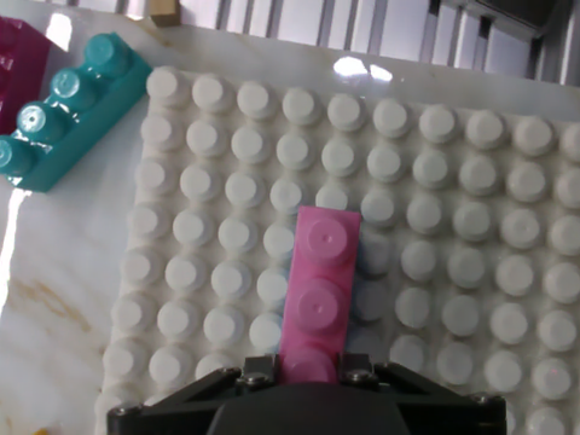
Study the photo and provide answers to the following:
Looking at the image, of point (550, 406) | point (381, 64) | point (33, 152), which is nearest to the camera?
point (550, 406)

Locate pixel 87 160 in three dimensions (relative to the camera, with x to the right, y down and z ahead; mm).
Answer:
(-154, -44, 425)

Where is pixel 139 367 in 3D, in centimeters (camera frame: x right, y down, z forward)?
(-10.1, 10.1, 37.6)

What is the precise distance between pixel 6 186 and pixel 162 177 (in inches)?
5.48

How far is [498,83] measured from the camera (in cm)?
40.3

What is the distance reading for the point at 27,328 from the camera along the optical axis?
423 mm

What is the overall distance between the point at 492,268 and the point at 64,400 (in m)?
0.325

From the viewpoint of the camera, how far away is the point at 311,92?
1.222ft

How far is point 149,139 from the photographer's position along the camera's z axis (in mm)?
380

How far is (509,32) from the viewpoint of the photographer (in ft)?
1.326

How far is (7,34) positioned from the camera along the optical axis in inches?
15.19

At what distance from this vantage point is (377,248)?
0.367 meters

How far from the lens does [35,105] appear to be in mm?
371

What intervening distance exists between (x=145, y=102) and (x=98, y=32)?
0.068 metres

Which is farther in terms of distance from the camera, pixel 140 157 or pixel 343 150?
pixel 140 157

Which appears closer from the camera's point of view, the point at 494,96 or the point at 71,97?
the point at 71,97

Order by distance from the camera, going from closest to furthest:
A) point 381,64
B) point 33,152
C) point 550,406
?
point 550,406, point 33,152, point 381,64

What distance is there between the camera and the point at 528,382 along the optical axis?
356mm

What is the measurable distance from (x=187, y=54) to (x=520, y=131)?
0.820ft

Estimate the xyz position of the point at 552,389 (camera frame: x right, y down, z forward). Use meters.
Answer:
(0.170, 0.112, 0.349)

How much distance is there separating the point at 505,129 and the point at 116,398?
315 mm

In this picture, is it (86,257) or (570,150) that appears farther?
(86,257)

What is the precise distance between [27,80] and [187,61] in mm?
117
